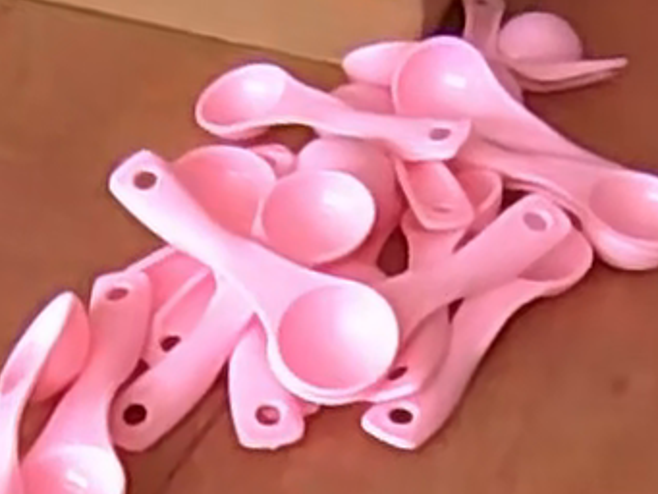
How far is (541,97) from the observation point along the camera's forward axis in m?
0.580

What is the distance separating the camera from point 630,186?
1.610 ft

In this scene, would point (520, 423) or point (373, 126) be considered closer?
point (520, 423)

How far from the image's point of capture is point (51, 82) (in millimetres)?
570

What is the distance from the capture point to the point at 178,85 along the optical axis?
0.574m

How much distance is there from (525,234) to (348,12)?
0.495 feet

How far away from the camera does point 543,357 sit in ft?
1.482

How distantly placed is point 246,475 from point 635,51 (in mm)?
317

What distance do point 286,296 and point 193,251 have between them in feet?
0.134

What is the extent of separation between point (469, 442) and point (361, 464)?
0.034 m

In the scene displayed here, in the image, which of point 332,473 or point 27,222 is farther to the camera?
point 27,222

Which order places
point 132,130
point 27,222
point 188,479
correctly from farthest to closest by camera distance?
point 132,130, point 27,222, point 188,479

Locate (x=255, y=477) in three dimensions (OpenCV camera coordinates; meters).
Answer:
(-0.021, 0.065, 0.405)

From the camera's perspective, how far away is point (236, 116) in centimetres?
53.5

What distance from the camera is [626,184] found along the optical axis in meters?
0.492

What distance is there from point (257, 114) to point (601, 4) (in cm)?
21.0

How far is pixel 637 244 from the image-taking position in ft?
1.572

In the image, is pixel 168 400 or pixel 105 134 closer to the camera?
pixel 168 400

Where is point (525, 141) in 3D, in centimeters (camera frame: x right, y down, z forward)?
(7.0, -3.8, 51.1)

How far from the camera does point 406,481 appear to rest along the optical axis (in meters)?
0.406

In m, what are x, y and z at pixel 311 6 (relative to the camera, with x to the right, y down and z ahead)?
(-0.007, -0.096, 0.572)

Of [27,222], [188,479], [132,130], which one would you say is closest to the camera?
[188,479]

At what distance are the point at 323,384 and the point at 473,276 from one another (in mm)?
68
